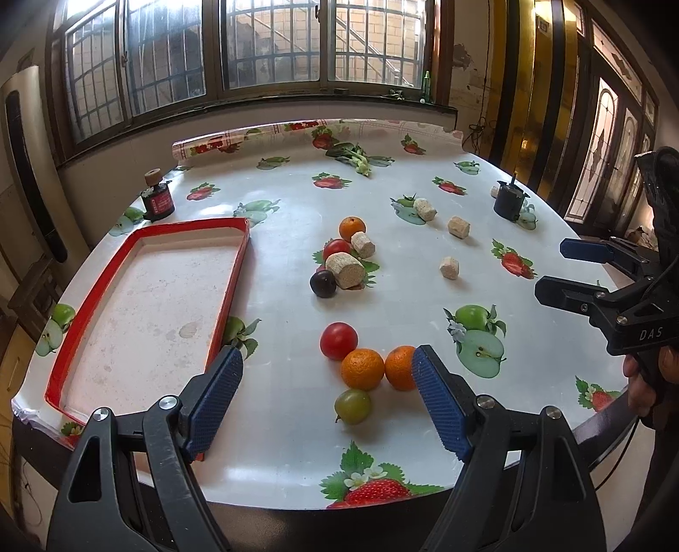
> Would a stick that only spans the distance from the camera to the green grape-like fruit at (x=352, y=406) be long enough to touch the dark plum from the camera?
no
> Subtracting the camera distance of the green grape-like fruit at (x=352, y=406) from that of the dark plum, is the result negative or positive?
positive
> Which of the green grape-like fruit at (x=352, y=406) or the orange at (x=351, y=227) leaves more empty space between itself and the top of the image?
the green grape-like fruit
